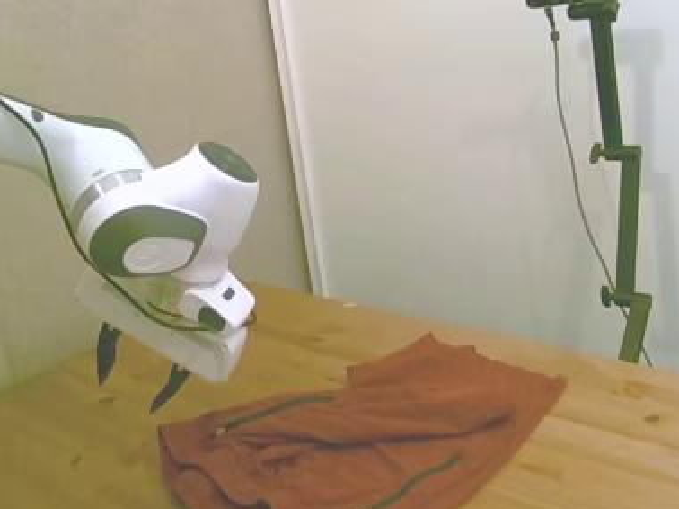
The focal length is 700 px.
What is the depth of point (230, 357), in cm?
76.8
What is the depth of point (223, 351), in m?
0.770
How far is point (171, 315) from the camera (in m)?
0.762
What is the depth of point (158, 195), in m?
0.648
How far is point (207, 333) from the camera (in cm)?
76.7
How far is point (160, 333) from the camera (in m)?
0.787
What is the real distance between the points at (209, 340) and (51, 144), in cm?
26.7
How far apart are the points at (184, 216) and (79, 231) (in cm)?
9.6
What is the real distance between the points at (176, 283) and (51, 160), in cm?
17.2
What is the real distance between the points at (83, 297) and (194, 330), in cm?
13.5
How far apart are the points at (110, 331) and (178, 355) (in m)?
0.089
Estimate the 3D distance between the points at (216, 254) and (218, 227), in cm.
3.6
